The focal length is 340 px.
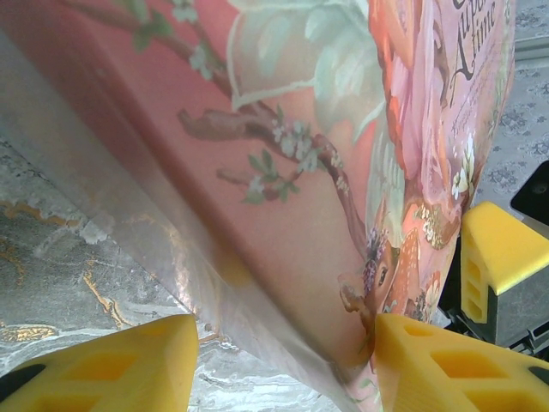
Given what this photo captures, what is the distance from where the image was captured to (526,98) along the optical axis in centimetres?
65.6

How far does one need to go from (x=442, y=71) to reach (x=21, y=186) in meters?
0.137

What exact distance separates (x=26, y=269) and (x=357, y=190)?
101mm

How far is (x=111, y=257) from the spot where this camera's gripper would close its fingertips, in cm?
7.0

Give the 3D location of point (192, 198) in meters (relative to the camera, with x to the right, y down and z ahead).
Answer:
(-0.013, -0.001, 0.050)

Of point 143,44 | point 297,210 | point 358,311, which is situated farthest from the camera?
point 358,311

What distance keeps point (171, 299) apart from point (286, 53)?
4.66 inches

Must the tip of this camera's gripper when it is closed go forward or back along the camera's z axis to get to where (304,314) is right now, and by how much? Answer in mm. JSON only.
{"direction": "back", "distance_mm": 25}

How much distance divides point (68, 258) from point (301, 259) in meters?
0.087

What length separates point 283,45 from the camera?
0.054 metres

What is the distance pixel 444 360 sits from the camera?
0.228ft

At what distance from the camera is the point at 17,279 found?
0.328 feet

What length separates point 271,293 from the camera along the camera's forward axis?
6.2 cm

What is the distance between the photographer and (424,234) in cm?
11.9

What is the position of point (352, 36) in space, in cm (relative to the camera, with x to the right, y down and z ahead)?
(1.5, -3.4, 6.8)

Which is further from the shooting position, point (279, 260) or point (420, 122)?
point (420, 122)

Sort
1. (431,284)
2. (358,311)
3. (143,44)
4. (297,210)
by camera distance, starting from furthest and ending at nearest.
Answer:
(431,284)
(358,311)
(297,210)
(143,44)

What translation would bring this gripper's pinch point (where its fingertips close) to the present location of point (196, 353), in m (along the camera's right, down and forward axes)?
(-0.025, 0.006, 0.001)

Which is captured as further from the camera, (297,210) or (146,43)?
(297,210)

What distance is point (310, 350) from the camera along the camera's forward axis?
0.239 feet

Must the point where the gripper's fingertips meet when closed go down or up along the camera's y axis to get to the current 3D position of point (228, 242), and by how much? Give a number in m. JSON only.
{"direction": "up", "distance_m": 0.029}

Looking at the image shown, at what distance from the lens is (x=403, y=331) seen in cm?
7.7

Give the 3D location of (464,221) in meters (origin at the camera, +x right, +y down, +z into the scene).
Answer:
(0.089, 0.007, 0.160)

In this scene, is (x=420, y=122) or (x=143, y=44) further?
(x=420, y=122)

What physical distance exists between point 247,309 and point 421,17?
91 mm

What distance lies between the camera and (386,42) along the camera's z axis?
78 millimetres

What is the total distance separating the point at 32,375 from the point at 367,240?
0.074 m
